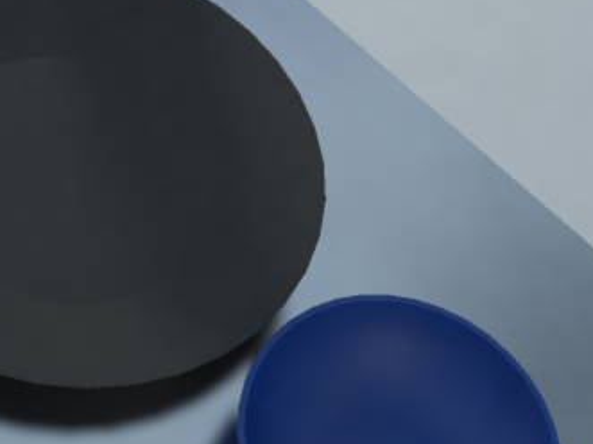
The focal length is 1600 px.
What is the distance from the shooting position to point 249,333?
677 mm

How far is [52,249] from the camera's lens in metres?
0.696

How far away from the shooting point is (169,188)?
72.8cm

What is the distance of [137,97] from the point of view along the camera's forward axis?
29.58 inches

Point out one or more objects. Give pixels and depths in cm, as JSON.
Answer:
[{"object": "plate", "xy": [65, 169], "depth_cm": 72.0}]

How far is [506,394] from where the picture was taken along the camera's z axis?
690mm

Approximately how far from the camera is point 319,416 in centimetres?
68.6
